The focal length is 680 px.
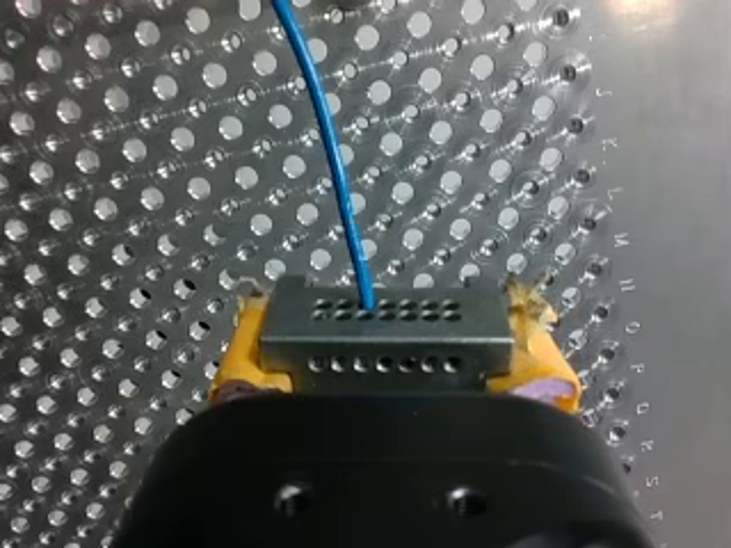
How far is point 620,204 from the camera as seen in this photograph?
10.88 inches

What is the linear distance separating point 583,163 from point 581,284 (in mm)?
52

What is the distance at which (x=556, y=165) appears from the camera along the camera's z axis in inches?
10.73

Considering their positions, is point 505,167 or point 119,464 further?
point 119,464

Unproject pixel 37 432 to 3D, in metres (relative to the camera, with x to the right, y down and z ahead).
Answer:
(-0.154, 0.075, 0.326)

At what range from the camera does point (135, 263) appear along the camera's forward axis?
0.29 metres

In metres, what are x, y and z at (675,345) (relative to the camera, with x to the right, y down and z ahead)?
(0.135, 0.031, 0.296)

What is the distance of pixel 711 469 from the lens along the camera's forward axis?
315 millimetres

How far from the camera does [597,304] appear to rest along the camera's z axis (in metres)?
0.29

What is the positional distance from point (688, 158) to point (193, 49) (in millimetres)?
198

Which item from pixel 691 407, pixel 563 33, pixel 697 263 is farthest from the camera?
pixel 691 407

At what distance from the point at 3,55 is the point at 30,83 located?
0.01 metres

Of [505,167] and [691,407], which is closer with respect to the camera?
[505,167]

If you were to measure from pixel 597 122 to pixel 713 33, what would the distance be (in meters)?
0.05

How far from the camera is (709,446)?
0.31m

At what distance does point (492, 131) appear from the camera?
0.882 feet

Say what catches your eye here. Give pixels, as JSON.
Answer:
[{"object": "blue cable", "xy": [327, 138]}, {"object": "dark grey connector", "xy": [382, 327]}]

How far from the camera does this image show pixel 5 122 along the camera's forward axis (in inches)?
10.92
